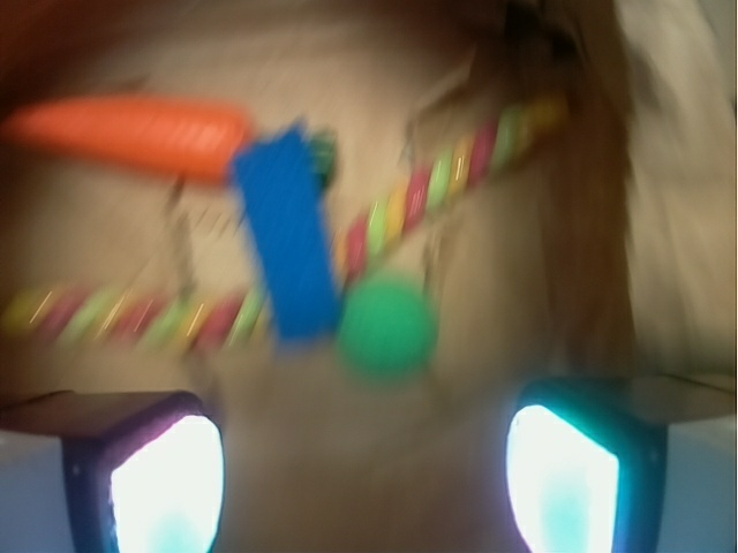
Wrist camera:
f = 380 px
Find the distance between point <336, 318> and the camera. (in cm) No need to be exact.
Answer:
14 cm.
Tell me the distance between point <702, 269> and point <336, 318>. (in cm) No need to be exact.
Answer:
10 cm.
Say the depth of point <114, 368>. (in cm) No need to be exact.
Answer:
16 cm.
Which lies at a shorter distance from the camera: point <550, 233> or point <317, 320>?
Answer:
Point <317, 320>.
Do you think point <257, 411> or point <702, 269> is closer to the camera?
Answer:
Point <702, 269>.
Tell me how far it is between point <550, 233> and point <257, 411>. (in cm) No need to be exact.
Answer:
15 cm.
Estimate depth: point <495, 266>. (in cm) No need to be exact.
Answer:
16 cm.
Estimate the real-world distance between point <317, 320> and point <495, 266>. (in cm) No need to be exact.
Answer:
8 cm.
